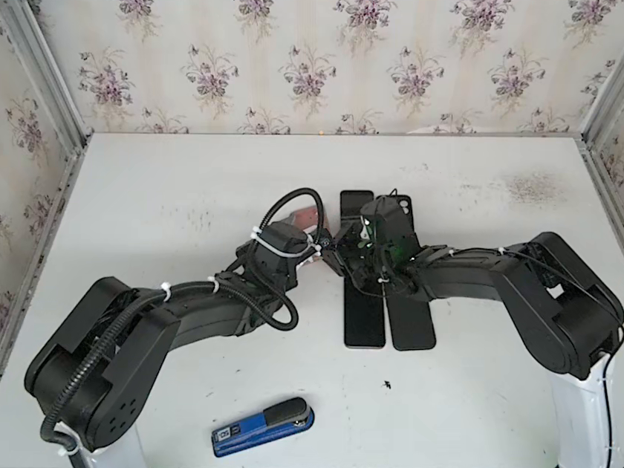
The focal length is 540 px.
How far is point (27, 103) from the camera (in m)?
1.079
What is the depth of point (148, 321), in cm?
49.7
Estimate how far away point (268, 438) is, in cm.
80.9
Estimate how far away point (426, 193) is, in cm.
114.1
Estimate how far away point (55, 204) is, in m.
1.163
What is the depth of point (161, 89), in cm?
119.7
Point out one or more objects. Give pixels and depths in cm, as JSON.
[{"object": "blue black stapler", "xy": [293, 414], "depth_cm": 79.1}]
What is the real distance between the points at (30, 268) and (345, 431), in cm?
68.4
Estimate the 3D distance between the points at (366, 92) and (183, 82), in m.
0.404
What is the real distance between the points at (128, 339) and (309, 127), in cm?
83.7
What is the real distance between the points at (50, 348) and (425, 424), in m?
0.575
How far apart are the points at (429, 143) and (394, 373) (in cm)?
58.5
